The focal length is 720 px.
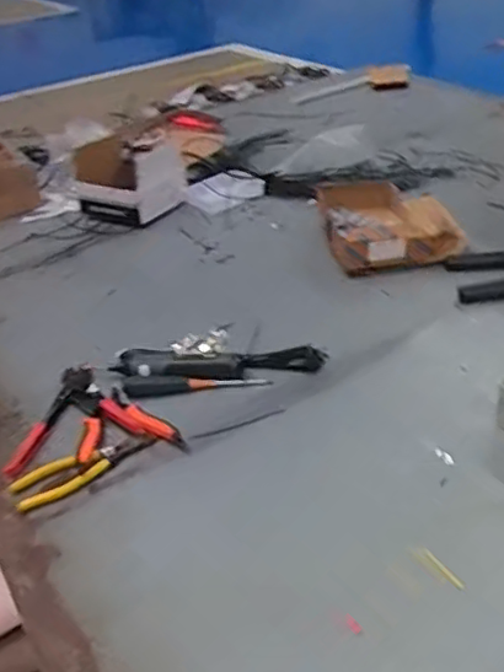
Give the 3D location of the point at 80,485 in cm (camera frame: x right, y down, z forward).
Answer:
(-18.4, 16.1, 78.9)

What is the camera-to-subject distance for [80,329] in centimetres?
113.4

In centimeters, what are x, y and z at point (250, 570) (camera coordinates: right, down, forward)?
(-0.2, 21.8, 67.6)

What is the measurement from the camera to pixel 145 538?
2.347ft

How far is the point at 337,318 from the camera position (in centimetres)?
103.7

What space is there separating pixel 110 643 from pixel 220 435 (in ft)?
0.879

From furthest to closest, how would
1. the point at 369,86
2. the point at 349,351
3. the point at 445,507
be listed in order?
1. the point at 369,86
2. the point at 349,351
3. the point at 445,507

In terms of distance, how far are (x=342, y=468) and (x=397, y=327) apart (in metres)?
0.298

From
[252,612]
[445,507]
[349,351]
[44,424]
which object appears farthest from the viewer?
[349,351]

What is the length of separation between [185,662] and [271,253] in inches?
28.55

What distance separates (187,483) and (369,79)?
1524 mm

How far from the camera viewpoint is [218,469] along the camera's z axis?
0.783 m

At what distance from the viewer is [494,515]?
710mm

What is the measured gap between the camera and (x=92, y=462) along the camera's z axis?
807mm

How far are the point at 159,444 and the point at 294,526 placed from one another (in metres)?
0.199

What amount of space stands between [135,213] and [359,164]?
1.496 feet

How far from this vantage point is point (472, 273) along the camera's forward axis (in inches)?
42.26

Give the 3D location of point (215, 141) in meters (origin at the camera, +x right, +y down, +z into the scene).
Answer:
(-0.073, -0.392, 1.458)

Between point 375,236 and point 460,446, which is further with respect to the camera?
point 375,236

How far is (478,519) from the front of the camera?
27.92 inches

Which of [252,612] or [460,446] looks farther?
[460,446]

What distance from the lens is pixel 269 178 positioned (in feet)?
4.591

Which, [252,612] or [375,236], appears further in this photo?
[375,236]
